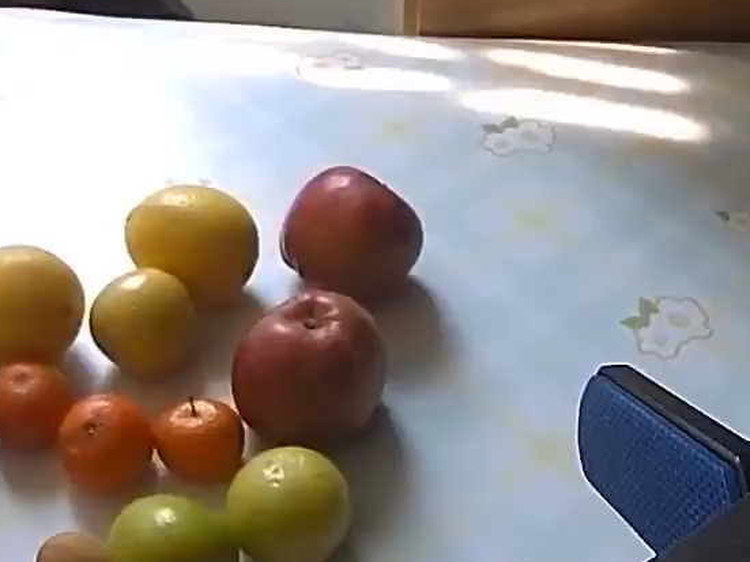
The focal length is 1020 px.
**If the picture loses rows of pixels from its bottom, does the lemon at column 193, row 233 outlast the red apple at column 306, row 374?**
yes

**In 'from the camera, the red apple at column 306, row 374 is on the ___ of the lemon at column 193, row 233', which option is correct, right or left?**
right

**A caption banner slides in from one edge of the photo. From which edge, bottom or top, must it come to cover the red apple at column 306, row 374 before the lemon at column 193, row 233?**
bottom

**Claim one: the red apple at column 306, row 374 sits left of the lemon at column 193, row 233. Claim two: the red apple at column 306, row 374 sits right of the lemon at column 193, row 233. Which claim is false, the second claim or the first claim?**
the first claim

